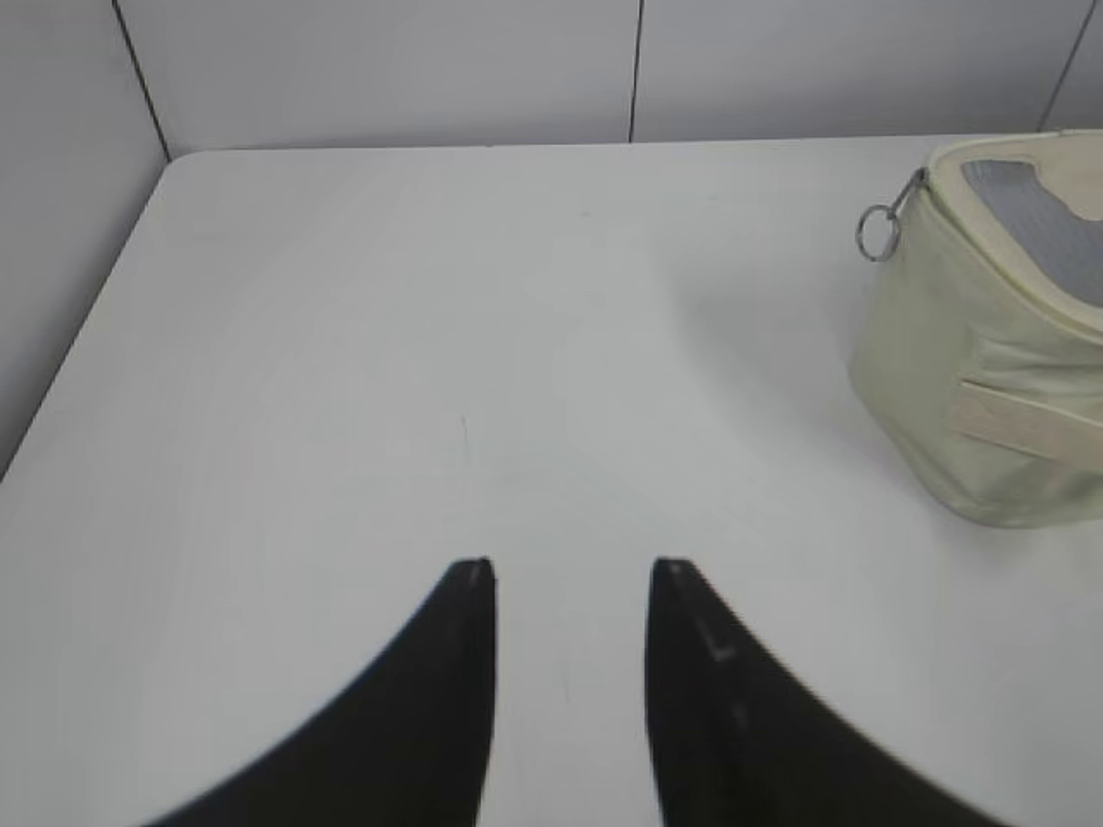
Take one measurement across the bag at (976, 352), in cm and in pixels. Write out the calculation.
Actual size ≈ 19.4 cm
Edge pixels: (976, 140), (976, 522)
Size in the image = 522 - 140 = 382 px
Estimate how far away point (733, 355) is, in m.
0.532
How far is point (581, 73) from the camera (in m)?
0.685
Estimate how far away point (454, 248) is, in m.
0.605
